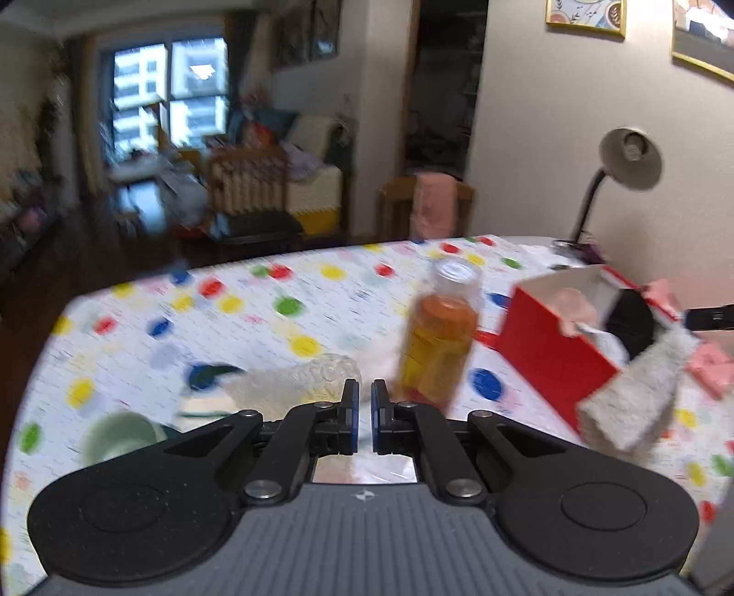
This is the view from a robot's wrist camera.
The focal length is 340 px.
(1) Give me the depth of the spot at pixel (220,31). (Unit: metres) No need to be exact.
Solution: That's 3.0 meters.
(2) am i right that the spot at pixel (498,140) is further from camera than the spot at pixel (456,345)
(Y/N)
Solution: Y
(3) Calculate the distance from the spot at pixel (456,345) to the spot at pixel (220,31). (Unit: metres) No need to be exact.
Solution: Around 4.8 meters.
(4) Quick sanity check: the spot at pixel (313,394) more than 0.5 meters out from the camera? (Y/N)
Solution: N
